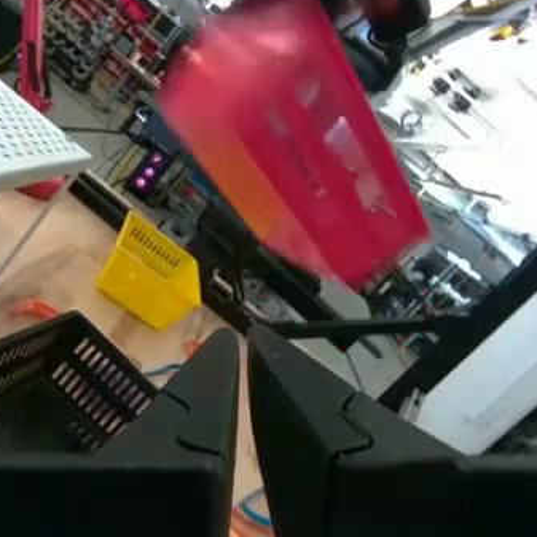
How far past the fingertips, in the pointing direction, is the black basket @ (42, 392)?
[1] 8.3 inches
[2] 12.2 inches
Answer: 1
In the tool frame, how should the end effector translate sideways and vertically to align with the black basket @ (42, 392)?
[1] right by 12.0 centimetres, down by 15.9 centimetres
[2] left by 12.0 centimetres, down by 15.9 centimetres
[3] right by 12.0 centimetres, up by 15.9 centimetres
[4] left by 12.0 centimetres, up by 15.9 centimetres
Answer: 2
